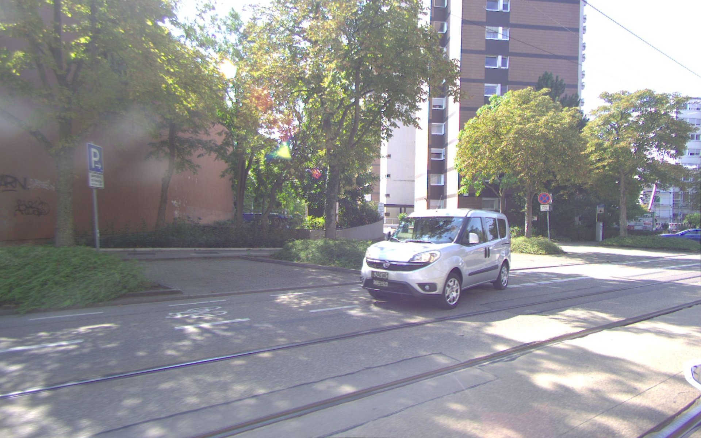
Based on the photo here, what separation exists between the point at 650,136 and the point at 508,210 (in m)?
14.5

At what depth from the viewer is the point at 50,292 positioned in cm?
629

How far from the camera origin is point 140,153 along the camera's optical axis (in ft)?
67.3

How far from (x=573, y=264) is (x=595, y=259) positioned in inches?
111

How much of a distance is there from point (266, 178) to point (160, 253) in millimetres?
10537

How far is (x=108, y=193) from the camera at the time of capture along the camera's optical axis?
1754 centimetres

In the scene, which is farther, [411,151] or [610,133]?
[411,151]

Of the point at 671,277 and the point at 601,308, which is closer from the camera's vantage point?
the point at 601,308

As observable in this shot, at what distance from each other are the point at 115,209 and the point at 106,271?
13449 mm

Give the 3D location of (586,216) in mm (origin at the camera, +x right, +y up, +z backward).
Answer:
(25163, 490, -38729)

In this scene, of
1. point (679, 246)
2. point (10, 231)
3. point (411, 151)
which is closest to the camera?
point (10, 231)

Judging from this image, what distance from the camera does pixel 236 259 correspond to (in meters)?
12.5

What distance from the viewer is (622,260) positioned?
49.3ft

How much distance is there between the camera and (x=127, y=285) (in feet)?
23.1

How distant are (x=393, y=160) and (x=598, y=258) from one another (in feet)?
124

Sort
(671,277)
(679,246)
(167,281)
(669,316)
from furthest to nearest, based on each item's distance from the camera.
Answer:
1. (679,246)
2. (671,277)
3. (167,281)
4. (669,316)

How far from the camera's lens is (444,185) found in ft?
128

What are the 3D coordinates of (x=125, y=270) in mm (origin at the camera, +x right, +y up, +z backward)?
(-4517, -934, -7137)

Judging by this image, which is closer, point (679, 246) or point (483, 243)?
point (483, 243)

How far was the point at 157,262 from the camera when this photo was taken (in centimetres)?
1100

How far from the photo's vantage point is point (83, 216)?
15.8 meters

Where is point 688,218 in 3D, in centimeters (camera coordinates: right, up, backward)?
(4624, 48, -4962)

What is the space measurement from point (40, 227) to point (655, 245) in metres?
33.5
